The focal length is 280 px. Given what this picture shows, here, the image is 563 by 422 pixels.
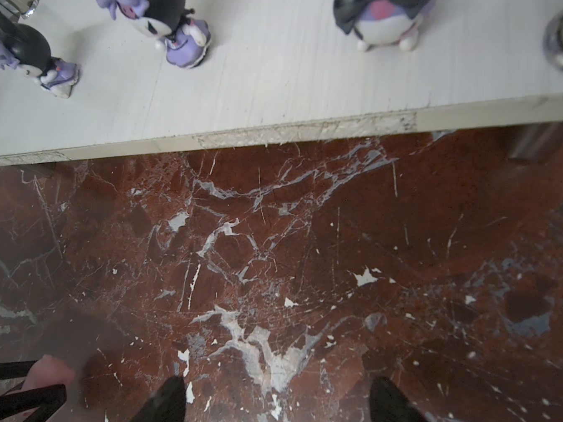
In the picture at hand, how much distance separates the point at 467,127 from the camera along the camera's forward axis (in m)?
0.120

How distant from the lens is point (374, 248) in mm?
170

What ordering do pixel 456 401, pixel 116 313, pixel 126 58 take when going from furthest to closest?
pixel 116 313 > pixel 126 58 > pixel 456 401

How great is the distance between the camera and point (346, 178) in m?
0.190

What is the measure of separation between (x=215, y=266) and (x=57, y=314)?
0.187m

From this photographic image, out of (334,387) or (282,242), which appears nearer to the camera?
(334,387)

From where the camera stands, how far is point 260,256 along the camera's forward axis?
0.650ft

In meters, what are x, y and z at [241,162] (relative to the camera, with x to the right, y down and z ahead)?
(-0.033, -0.035, 0.229)

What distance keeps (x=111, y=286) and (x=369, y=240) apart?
22.4 centimetres

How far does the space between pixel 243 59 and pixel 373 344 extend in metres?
0.166

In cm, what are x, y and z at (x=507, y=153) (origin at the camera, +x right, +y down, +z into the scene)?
(12.2, -2.9, 15.8)

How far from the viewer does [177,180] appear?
0.827 ft

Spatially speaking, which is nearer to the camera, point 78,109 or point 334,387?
point 334,387

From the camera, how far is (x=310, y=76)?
0.142 m

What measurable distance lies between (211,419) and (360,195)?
0.168 metres

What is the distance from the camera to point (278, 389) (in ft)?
0.549

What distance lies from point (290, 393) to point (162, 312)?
116 millimetres

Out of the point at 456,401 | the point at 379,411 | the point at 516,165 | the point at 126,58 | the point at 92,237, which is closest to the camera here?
the point at 379,411

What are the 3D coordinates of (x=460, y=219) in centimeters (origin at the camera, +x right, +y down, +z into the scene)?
(9.8, 0.5, 15.7)

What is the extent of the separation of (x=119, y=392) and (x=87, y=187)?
0.200 m

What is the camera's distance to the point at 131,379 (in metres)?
0.211

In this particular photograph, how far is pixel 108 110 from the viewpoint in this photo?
206mm

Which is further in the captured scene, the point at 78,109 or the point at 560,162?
the point at 78,109
